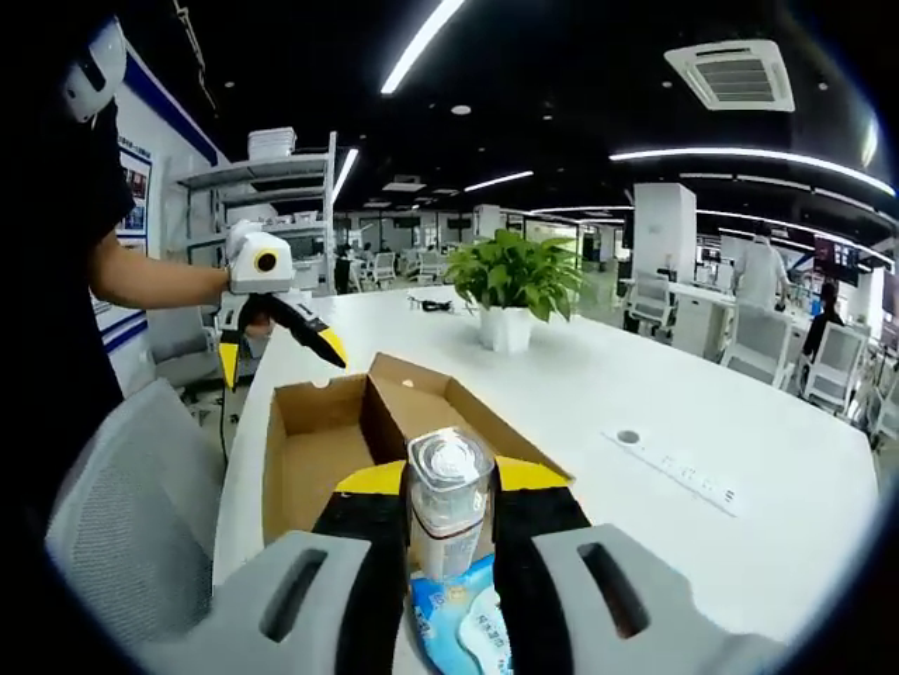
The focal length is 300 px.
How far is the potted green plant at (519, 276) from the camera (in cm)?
74.1
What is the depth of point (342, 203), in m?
5.699
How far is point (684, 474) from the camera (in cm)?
29.4
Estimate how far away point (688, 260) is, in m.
4.018
